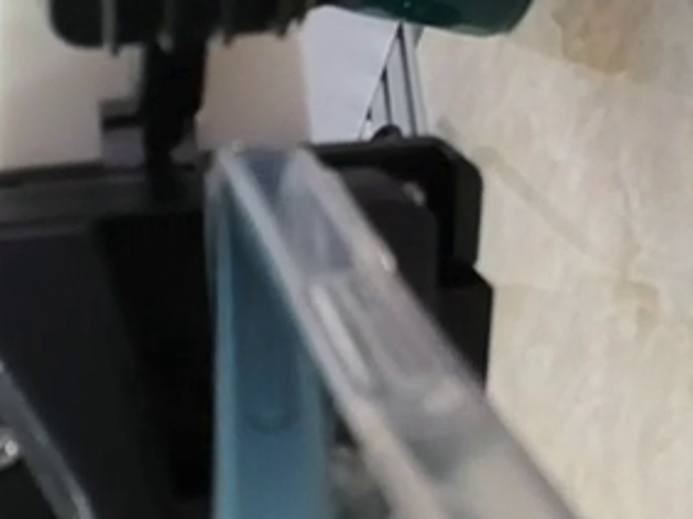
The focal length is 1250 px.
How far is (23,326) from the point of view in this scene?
147 millimetres

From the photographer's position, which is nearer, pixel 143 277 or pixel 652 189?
pixel 143 277

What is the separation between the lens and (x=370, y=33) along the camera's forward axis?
0.732 metres

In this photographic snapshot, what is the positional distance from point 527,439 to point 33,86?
24.0 centimetres

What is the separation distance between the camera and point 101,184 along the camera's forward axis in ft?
0.592

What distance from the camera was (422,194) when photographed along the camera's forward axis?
0.202 meters

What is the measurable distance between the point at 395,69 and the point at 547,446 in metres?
0.360

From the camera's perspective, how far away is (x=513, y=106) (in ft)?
1.586

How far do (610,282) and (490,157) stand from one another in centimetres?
14.5

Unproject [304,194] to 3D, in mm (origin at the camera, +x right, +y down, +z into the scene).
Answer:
(-5, -7, 137)

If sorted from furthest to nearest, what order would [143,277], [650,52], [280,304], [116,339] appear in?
[650,52], [143,277], [116,339], [280,304]

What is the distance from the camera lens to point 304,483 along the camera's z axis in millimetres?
83

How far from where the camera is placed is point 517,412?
41.4 centimetres

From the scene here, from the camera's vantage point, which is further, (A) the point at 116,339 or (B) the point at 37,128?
(B) the point at 37,128

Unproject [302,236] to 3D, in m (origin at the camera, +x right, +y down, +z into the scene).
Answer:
(-0.005, -0.002, 0.128)

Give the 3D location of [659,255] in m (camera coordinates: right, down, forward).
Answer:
(0.085, -0.001, 0.336)

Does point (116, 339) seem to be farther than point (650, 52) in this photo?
No

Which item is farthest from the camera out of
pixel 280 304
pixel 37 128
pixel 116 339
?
pixel 37 128

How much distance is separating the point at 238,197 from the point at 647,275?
22.2 cm

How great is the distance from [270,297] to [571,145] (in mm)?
308

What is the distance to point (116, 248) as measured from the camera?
16.6cm

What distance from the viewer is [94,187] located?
0.586 ft

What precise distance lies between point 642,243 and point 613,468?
63 millimetres
